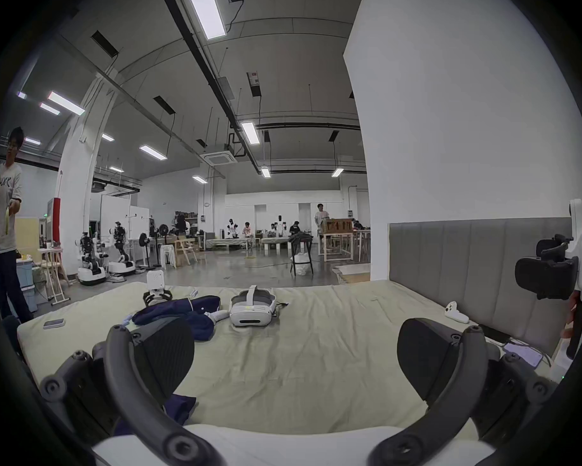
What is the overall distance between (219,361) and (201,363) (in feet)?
0.179

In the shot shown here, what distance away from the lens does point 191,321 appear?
21.99 inches

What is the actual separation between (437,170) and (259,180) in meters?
6.937

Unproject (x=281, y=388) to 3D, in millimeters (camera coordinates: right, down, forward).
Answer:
(-26, 358, 315)

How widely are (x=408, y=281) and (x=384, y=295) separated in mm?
190

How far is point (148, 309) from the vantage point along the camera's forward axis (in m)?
0.549

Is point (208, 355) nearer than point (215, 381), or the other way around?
point (215, 381)

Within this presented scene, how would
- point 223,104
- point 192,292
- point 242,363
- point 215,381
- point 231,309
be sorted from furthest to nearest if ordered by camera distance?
point 223,104
point 192,292
point 231,309
point 242,363
point 215,381

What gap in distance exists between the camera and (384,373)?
317 mm

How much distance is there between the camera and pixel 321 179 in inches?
275.29

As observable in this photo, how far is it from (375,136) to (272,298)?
147.7cm

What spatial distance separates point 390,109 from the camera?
0.977m

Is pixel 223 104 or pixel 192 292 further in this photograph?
pixel 223 104

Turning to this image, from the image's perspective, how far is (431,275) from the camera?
26.82 inches

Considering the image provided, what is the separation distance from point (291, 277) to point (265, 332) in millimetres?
2686

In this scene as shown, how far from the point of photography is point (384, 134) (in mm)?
1153

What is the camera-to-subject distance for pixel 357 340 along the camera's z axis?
1.608 feet

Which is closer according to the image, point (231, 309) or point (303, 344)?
point (303, 344)

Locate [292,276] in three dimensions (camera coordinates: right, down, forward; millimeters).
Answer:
(33, 814, 3314)

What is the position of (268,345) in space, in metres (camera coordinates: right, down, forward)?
(-0.073, 0.355, 0.496)

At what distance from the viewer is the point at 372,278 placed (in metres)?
1.544

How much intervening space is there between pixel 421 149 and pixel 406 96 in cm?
39.8

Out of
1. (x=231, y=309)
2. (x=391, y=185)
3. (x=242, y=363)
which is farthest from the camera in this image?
(x=391, y=185)
